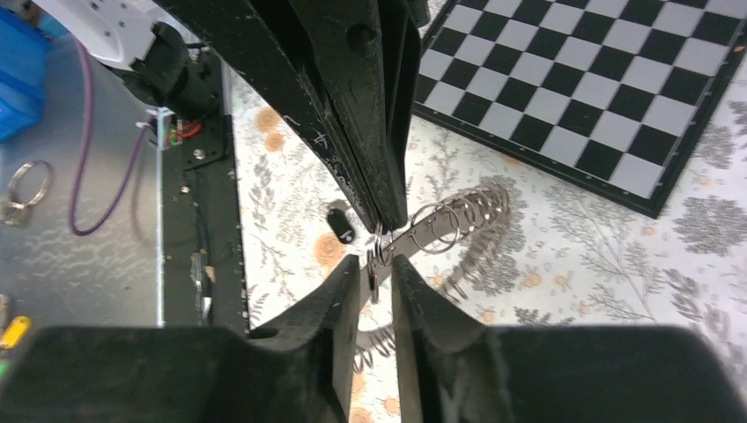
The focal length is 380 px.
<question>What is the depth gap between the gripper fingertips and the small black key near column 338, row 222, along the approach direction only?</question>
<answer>That'd be 20.3 centimeters.</answer>
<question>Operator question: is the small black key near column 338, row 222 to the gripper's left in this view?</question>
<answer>yep</answer>
